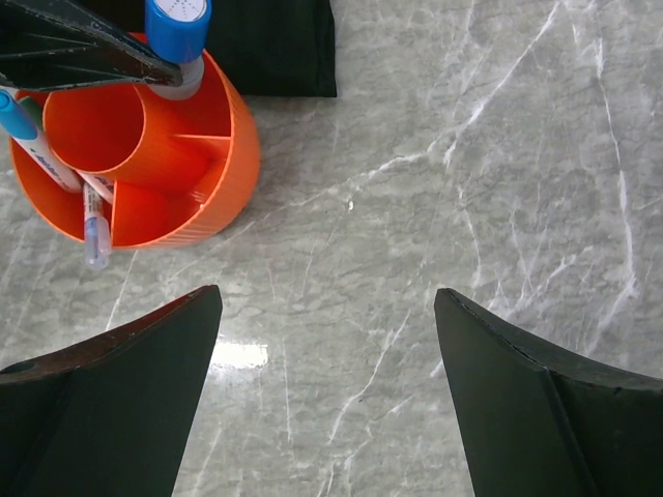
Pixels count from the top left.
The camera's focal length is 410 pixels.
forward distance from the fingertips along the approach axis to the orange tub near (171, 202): 6.0 inches.
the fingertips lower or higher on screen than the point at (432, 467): Higher.
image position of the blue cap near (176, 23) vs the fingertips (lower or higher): Higher.
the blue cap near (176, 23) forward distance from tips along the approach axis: 4.2 inches.
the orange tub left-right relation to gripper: Left.
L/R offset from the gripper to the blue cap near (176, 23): 2.6 inches left.
